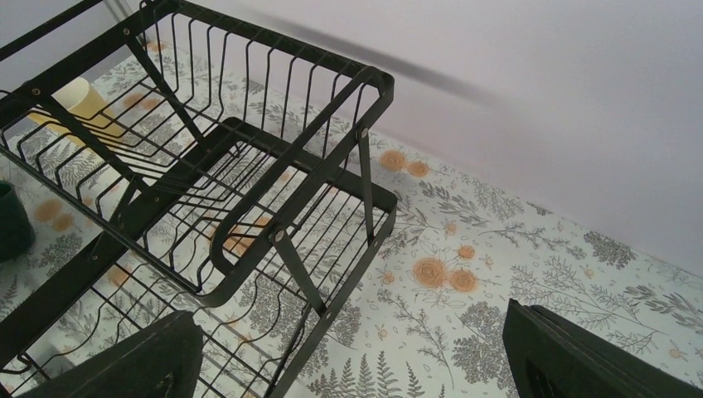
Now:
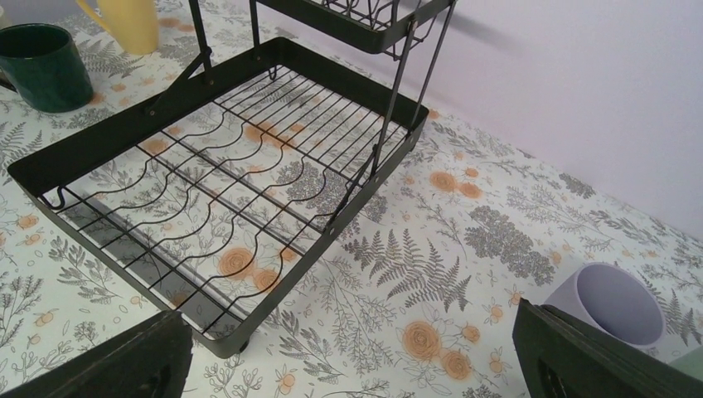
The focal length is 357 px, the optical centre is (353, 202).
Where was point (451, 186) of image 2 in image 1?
[439, 279]
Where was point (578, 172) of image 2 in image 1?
[609, 232]
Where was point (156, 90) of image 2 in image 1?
[121, 198]
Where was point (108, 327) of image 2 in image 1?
out of view
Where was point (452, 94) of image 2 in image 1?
[439, 146]
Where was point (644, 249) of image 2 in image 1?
[702, 342]
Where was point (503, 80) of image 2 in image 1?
[495, 134]
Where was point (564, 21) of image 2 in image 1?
[558, 73]
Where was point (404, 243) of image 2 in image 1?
[379, 373]
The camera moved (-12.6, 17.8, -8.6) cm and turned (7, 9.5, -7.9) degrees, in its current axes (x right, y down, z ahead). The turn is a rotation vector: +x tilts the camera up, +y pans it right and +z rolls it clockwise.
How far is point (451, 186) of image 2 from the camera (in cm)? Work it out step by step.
Match in image 1: (439, 279)
Lens distortion: small
Corrected for the turn = (439, 279) rotated by (-7, -9.5, 7.9) degrees = (366, 331)
Parallax in y = 331 - 186 = 145 px
Pixels from centre = 331 - 202 = 129 px
Depth = (focal length * move down - pixels from centre * move ahead) / parallax = (357 * 17.8 - 129 * (-8.6)) / 145 = (6354.6 - (-1109.4)) / 145 = 7464 / 145 = 51.5 cm
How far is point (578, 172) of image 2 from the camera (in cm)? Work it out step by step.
Match in image 1: (609, 232)
Lens distortion: small
Corrected for the turn = (609, 232) rotated by (-7, -9.5, 7.9) degrees = (524, 300)
Parallax in y = 300 - 172 = 128 px
Pixels from centre = 300 - 202 = 98 px
Depth = (focal length * move down - pixels from centre * move ahead) / parallax = (357 * 17.8 - 98 * (-8.6)) / 128 = (6354.6 - (-842.8)) / 128 = 7197.4 / 128 = 56.2 cm
